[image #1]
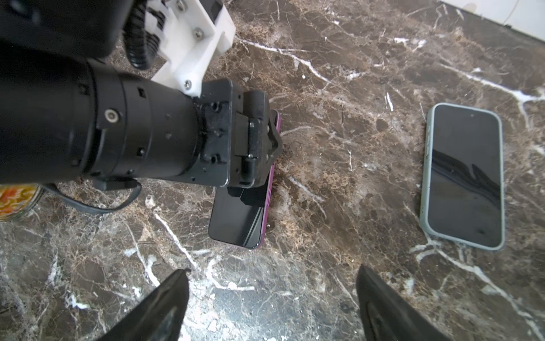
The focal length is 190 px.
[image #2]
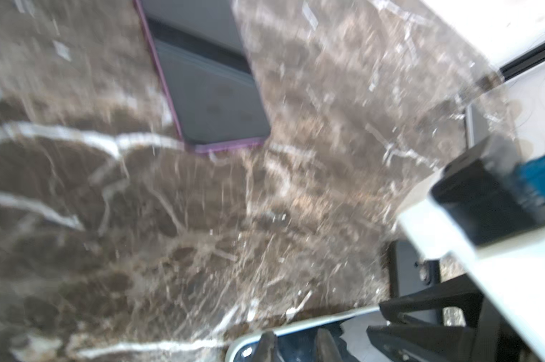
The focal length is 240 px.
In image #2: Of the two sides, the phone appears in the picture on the left.
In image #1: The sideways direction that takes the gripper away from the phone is left.
